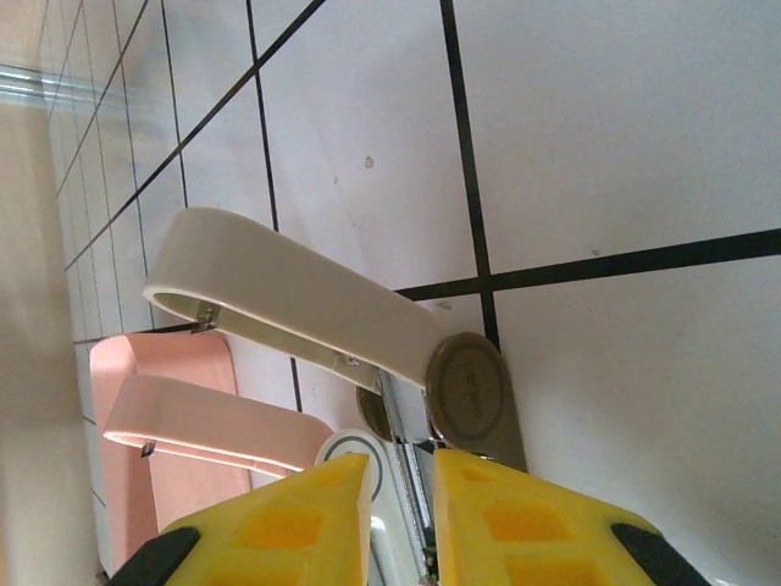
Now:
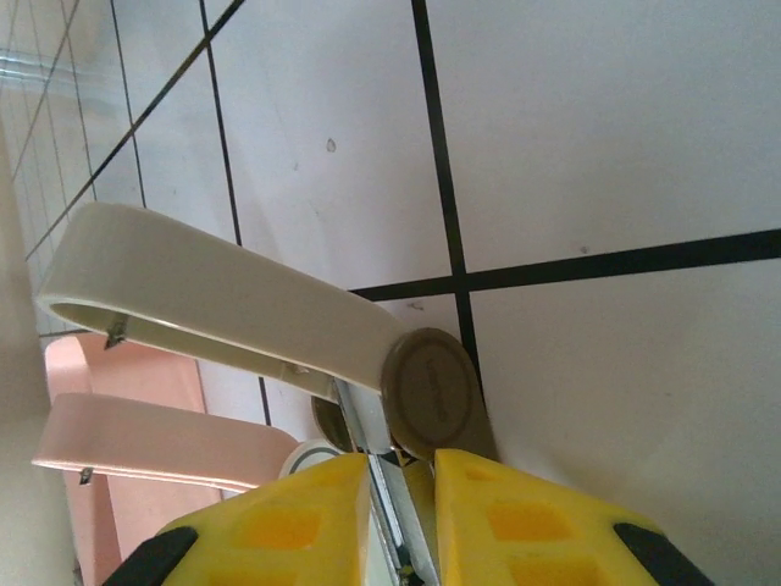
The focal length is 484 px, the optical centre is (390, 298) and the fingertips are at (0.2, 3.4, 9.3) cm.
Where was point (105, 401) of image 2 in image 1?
[166, 382]
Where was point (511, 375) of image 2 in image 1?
[531, 367]
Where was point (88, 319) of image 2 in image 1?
[182, 308]
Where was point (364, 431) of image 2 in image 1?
[402, 422]
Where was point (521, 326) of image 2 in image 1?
[539, 322]
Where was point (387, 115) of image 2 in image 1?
[421, 136]
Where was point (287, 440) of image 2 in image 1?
[322, 428]
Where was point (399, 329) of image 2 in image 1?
[443, 331]
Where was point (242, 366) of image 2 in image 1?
[303, 356]
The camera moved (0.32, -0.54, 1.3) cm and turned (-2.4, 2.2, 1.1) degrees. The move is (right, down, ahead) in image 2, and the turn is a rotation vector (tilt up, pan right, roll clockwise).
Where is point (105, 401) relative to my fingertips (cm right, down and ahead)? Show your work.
Match in image 1: (166, 382)
Lens distortion: small
Corrected for the turn = (166, 382) rotated by (2.4, -2.2, -1.1) degrees = (146, 367)
Disparity in x = 146 - 105 = 41 px
Pixels from centre = 146 - 390 = -244 px
Depth = (focal length * move right - pixels from centre * move ahead) / disparity = (484 * 0.32 - (-244) * 1.3) / 41 = (154.88 - (-317.2)) / 41 = 472.08 / 41 = 11.5 cm
Right of the camera = (x - centre x) * depth / focal length = (105 - 390) * 11.5 / 484 = -6.8 cm
Down from the camera = (y - centre y) * depth / focal length = (401 - 298) * 11.5 / 484 = 2.4 cm
From the fingertips = (right, down, depth) - fingertips = (-6.8, 2.4, 11.5) - (0.2, 3.4, 9.3) = (-7.0, -1.0, 2.2) cm
Would the fingertips close on that exact spot? no
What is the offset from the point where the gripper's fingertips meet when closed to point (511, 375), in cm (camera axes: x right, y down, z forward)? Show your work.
Match in image 1: (531, 367)
Lens distortion: small
Corrected for the turn = (531, 367) rotated by (2.4, -2.2, -1.1) degrees = (511, 343)
Disparity in y = 343 - 375 = -32 px
Pixels from centre = 343 - 298 = 45 px
Depth = (focal length * move down - pixels from centre * move ahead) / disparity = (484 * (-0.54) - 45 * 1.3) / (-32) = (-261.36 - 58.5) / (-32) = -319.86 / (-32) = 10.0 cm
Right of the camera = (x - centre x) * depth / focal length = (511 - 390) * 10.0 / 484 = 2.5 cm
Down from the camera = (y - centre y) * depth / focal length = (375 - 298) * 10.0 / 484 = 1.6 cm
From the fingertips = (right, down, depth) - fingertips = (2.5, 1.6, 10.0) - (0.2, 3.4, 9.3) = (2.3, -1.8, 0.7) cm
Would the fingertips close on that exact spot? maybe
